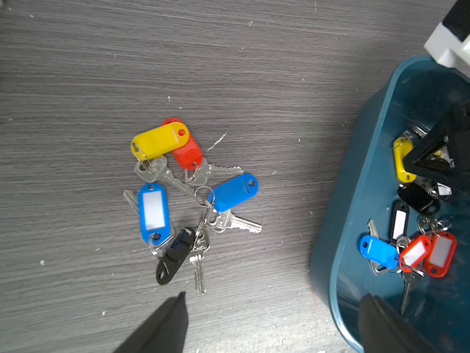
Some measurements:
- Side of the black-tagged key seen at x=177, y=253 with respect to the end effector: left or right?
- Left
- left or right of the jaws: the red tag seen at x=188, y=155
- Left
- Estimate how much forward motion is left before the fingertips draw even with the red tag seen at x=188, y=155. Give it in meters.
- 0.132 m
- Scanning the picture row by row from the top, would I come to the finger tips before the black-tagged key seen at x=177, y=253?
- No
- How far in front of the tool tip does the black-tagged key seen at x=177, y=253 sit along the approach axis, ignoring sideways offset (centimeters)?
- 8.2 cm
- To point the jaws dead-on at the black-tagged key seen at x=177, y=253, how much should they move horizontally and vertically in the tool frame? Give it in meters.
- 0.074 m to the left, then 0.047 m down
